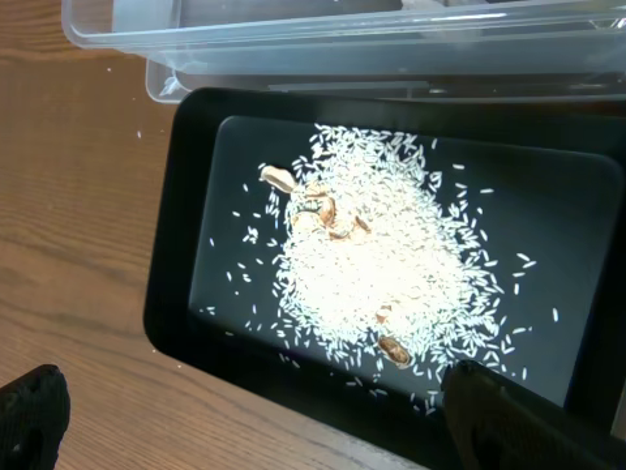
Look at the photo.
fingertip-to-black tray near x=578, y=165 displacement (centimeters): 17 right, 1 up and 14 forward
